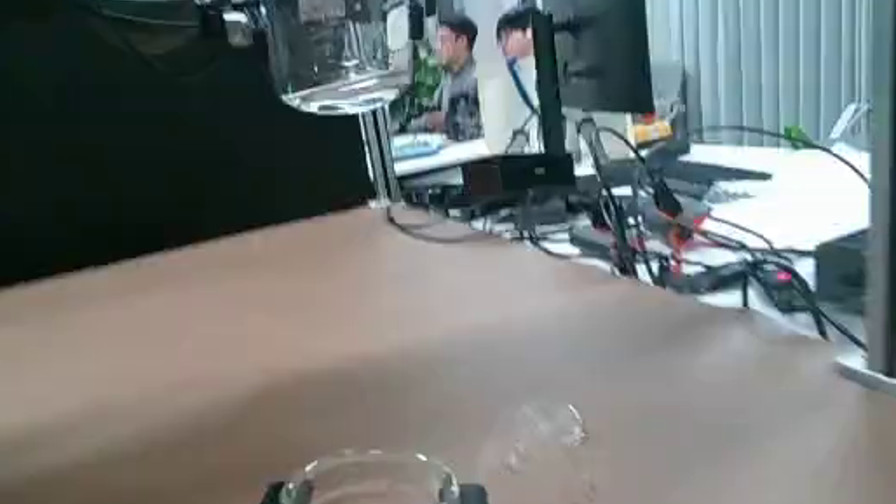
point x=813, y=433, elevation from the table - 0.0 in
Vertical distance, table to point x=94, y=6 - 12.8 in
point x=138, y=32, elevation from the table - 11.9 in
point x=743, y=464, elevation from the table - 0.0 in
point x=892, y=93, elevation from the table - 7.3 in
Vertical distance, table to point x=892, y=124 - 6.6 in
